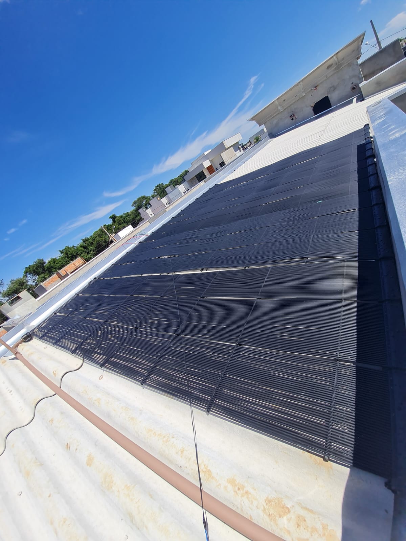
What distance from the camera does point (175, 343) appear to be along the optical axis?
12.9 feet

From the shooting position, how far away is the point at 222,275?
5.08 meters

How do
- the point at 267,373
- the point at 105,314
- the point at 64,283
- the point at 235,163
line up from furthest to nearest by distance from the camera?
the point at 235,163 → the point at 64,283 → the point at 105,314 → the point at 267,373

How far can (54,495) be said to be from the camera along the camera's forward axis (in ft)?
10.2

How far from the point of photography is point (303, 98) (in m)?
19.7

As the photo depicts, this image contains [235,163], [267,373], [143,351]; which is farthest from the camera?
[235,163]

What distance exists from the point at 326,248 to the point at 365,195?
6.53 ft

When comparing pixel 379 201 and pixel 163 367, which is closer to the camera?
pixel 163 367

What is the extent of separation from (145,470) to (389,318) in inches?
136

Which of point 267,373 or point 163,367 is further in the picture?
point 163,367

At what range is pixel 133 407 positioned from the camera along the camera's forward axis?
3463 millimetres

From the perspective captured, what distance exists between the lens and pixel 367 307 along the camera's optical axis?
282cm

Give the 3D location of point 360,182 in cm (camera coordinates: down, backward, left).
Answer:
(-218, -557, -390)

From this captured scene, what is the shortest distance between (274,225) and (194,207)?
7774mm

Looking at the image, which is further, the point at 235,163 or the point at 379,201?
the point at 235,163

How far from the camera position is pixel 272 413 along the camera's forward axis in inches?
91.7

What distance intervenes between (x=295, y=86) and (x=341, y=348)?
79.5 feet

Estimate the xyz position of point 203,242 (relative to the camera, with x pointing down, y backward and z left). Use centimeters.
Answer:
(-91, -743, -1)

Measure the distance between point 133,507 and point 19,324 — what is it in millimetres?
10226

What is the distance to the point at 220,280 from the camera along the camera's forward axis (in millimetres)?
4930

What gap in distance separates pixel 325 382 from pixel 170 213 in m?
14.3

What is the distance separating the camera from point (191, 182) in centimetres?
6016

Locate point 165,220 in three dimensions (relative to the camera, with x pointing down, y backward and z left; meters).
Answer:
(-3.23, -14.49, 2.43)
